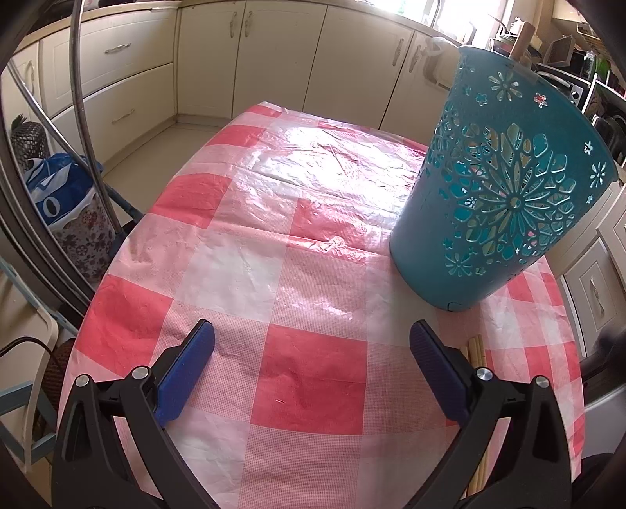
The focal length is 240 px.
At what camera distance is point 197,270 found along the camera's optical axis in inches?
5.29

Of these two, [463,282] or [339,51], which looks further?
[339,51]

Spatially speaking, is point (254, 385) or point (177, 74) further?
point (177, 74)

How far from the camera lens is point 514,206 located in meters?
0.08

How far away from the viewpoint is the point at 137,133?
0.84 meters

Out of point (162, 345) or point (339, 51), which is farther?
point (339, 51)

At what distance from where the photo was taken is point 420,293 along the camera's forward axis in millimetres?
160

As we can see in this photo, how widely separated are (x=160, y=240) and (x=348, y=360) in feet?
0.46

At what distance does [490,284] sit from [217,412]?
0.17m

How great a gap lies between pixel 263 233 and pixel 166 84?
1316mm

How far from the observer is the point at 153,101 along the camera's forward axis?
830 mm

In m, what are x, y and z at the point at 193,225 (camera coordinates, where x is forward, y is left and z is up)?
(0.154, 0.082, 0.020)

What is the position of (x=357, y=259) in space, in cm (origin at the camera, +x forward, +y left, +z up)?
(16.9, -3.2, -0.4)

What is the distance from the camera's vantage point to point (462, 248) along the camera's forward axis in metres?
0.12

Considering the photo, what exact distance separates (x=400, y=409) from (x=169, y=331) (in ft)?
0.44

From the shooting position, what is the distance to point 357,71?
805 mm

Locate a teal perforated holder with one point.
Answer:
(505, 188)

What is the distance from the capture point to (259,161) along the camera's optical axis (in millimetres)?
217

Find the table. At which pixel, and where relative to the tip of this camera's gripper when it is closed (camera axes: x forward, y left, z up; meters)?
(313, 255), offset (0.032, -0.002, 0.034)

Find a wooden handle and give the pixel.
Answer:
(522, 39)
